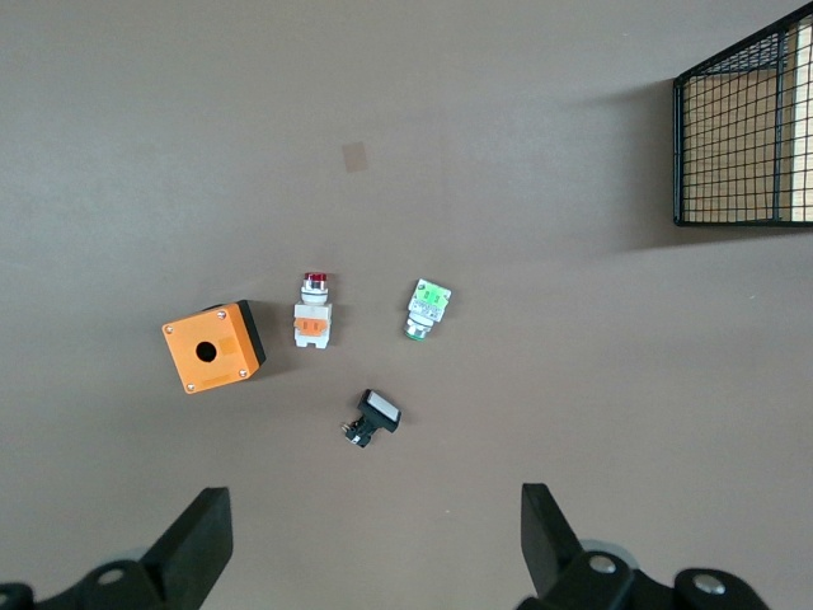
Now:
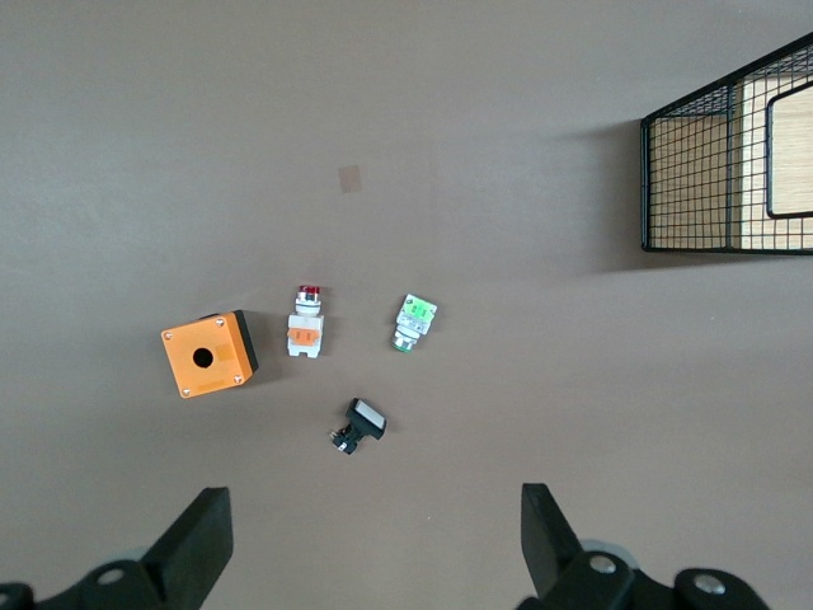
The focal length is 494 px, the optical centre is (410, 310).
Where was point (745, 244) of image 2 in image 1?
[796, 216]
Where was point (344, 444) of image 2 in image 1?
[357, 437]
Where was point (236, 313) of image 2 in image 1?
[240, 303]
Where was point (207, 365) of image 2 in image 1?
[211, 359]
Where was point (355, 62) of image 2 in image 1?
[356, 29]
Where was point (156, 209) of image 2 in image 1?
[153, 196]
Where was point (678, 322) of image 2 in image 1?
[715, 302]
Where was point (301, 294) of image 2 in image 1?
[307, 282]
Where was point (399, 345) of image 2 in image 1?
[412, 333]
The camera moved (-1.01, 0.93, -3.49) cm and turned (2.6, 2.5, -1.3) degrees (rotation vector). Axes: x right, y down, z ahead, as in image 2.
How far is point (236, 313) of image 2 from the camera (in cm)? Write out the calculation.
Same point in image 1: (240, 303)
Lens distortion: small
With the camera's turn undone = (240, 303) rotated by (-2.6, -2.5, 1.3) degrees = (215, 321)
Disparity in x = 215 - 236 = -21 px
Pixels from centre = 215 - 410 = -195 px
Depth = (focal length * move right - pixels from centre * move ahead) / disparity = (494 * (-1.01) - (-195) * (-3.49)) / (-21) = (-498.94 - 680.55) / (-21) = -1179.49 / (-21) = 56.2 cm
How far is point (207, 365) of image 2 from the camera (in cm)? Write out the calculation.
Same point in image 1: (211, 359)
Lens distortion: small
With the camera's turn undone = (211, 359) rotated by (-2.6, -2.5, 1.3) degrees = (183, 378)
Disparity in x = 183 - 207 = -24 px
Pixels from centre = 183 - 410 = -227 px
Depth = (focal length * move right - pixels from centre * move ahead) / disparity = (494 * (-1.01) - (-227) * (-3.49)) / (-24) = (-498.94 - 792.23) / (-24) = -1291.17 / (-24) = 53.8 cm
